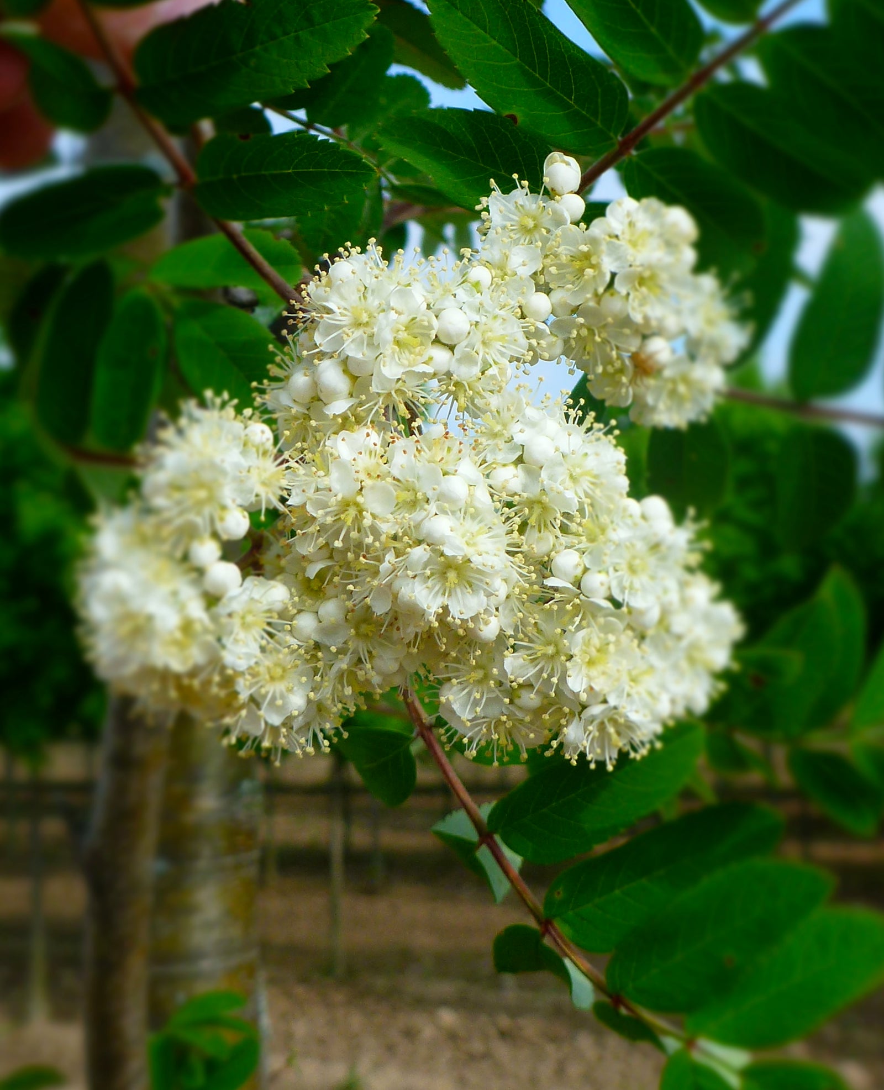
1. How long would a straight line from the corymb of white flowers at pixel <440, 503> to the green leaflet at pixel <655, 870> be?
59 mm.
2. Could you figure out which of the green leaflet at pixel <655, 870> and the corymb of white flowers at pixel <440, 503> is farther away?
The green leaflet.
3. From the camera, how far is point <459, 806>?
167 mm.
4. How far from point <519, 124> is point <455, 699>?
72 mm.
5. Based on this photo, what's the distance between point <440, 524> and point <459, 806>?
42 mm.
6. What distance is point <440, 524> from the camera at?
146 mm.
